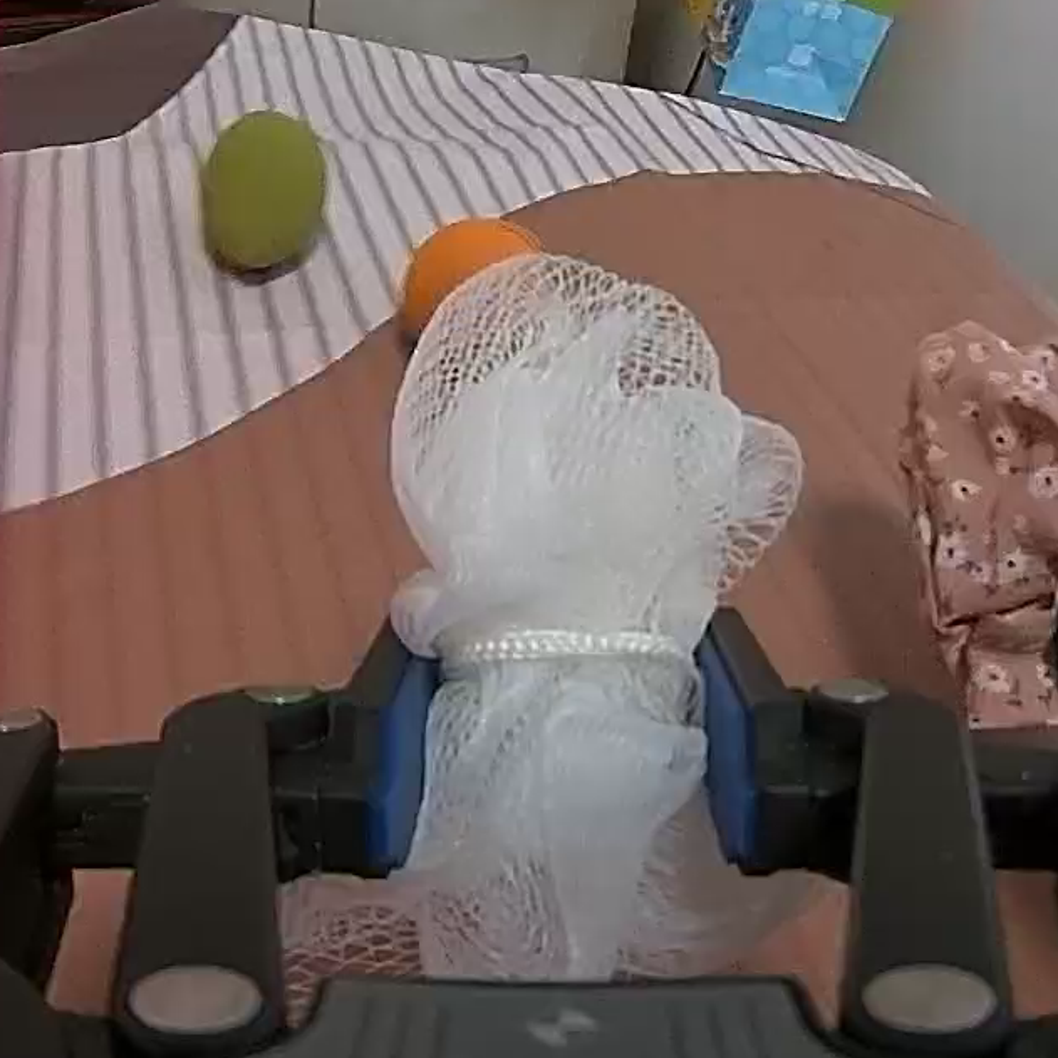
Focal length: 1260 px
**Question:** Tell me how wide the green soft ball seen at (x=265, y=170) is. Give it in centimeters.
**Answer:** 3.6

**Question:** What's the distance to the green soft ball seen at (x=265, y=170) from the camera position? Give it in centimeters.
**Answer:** 35.7

